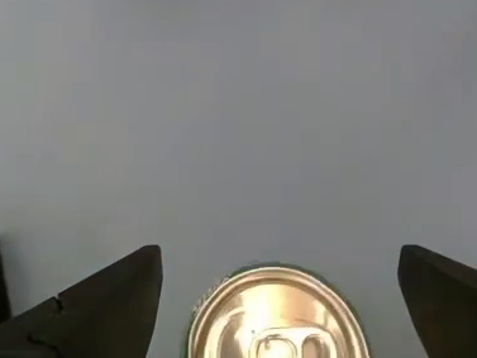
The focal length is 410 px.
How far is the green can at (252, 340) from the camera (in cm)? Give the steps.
Real span ≈ 5.2 cm
Edge pixels: (187, 340), (365, 340)
Span in the image = 365 − 187 = 178 px
Distance from the camera = focal length × real span ÷ span in the image = 410 × 5.2 ÷ 178 = 12.0 cm
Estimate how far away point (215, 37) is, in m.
0.330
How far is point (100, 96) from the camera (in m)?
0.313
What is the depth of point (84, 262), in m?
0.261
